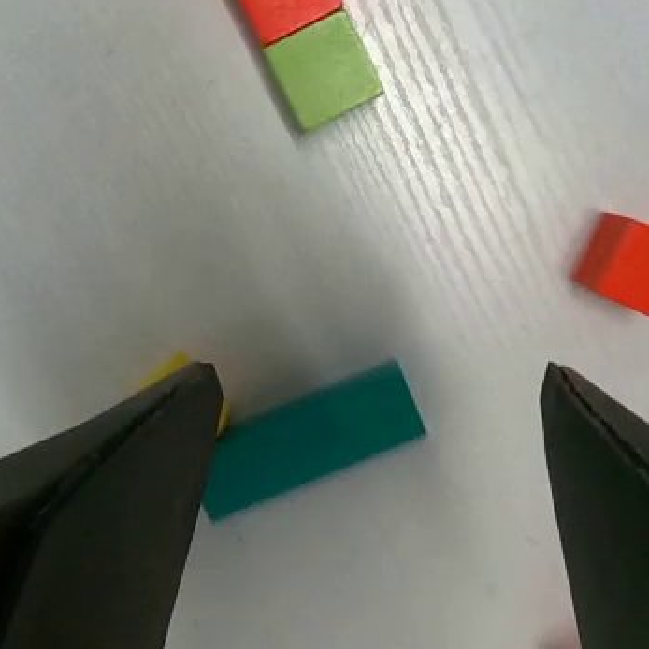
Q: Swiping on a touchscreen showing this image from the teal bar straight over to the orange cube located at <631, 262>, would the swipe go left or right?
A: right
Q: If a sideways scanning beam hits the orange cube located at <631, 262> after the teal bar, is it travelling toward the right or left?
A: right
